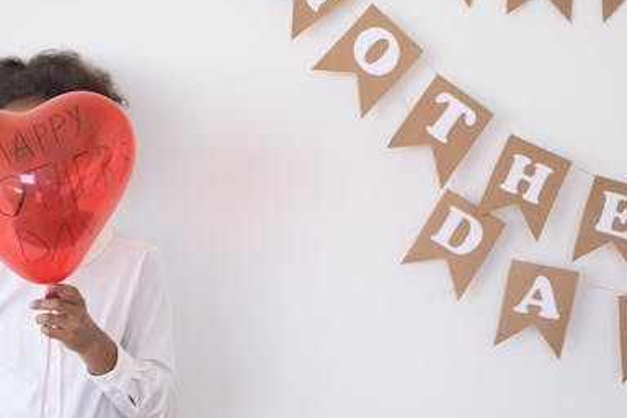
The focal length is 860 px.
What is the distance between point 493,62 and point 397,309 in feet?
1.49

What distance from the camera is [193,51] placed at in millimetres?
1426

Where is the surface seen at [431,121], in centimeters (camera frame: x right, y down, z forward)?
(20, -15, 146)

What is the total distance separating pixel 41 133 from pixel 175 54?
1.44 feet

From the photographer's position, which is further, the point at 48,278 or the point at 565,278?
the point at 565,278

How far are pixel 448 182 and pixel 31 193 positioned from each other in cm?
74

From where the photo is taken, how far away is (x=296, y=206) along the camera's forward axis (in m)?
1.47

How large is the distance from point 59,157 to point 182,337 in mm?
514

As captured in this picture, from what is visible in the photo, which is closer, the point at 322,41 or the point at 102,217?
the point at 102,217

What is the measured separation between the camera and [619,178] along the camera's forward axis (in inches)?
60.0

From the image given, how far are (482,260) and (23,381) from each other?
77 cm

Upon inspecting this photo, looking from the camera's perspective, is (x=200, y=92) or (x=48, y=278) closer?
(x=48, y=278)

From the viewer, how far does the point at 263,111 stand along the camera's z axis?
145cm

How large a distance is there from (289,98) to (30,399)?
0.63 metres

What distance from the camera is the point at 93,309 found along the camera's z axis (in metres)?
1.23

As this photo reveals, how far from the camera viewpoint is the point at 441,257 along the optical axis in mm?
1477

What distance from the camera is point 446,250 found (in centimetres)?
147

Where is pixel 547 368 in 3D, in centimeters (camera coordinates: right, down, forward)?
(41, 28, 153)

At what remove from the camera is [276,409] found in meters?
1.47

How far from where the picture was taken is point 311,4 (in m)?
1.42

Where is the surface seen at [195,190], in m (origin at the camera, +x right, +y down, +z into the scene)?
(-0.20, -0.03, 1.44)
